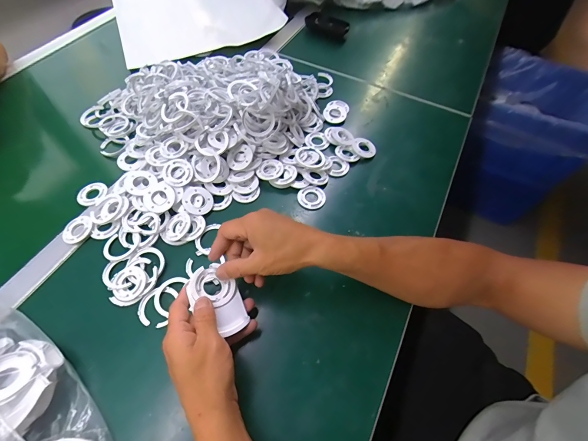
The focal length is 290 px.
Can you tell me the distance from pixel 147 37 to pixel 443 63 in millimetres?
770

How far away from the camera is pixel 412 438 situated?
0.433 metres

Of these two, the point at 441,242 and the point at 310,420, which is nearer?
the point at 310,420

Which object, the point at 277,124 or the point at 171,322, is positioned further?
the point at 277,124

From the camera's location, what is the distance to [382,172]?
1.652ft

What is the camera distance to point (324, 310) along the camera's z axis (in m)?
0.376

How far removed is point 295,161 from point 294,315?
245 mm

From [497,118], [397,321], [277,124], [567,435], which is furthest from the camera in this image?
[497,118]

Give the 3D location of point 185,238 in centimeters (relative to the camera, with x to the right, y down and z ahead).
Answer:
(-15.7, 2.7, 42.2)

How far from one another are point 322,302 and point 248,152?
258 millimetres

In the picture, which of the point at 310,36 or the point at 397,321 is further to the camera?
the point at 310,36

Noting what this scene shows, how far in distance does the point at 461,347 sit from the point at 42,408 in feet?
1.911

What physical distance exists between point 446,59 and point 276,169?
544mm

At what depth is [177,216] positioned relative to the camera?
17.13 inches

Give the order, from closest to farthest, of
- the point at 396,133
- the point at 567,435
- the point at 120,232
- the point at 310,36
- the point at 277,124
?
the point at 567,435 < the point at 120,232 < the point at 277,124 < the point at 396,133 < the point at 310,36

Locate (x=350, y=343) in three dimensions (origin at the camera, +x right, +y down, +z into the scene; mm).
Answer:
(69, 150, 355)

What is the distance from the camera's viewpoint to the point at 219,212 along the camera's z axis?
0.455m

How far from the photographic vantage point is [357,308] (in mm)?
371

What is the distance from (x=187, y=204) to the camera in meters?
0.435

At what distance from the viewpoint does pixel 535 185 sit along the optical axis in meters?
1.198

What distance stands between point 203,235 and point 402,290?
279 millimetres

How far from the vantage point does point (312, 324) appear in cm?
37.0

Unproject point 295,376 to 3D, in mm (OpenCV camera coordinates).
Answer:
(1, 182, 343)
